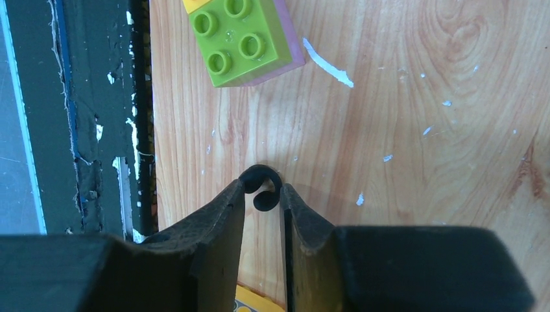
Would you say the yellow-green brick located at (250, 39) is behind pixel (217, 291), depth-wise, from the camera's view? yes
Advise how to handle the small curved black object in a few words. Pinch it gently between the fingertips.
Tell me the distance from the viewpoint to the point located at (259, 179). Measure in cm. 15.6
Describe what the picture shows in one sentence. A dark two-fingered gripper reaches toward a small curved black object on a worn wood-grain surface, with a green studded toy brick near the top and a dark, scuffed edge on the left.
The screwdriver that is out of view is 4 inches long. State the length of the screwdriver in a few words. 4 inches
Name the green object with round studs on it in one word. Brick
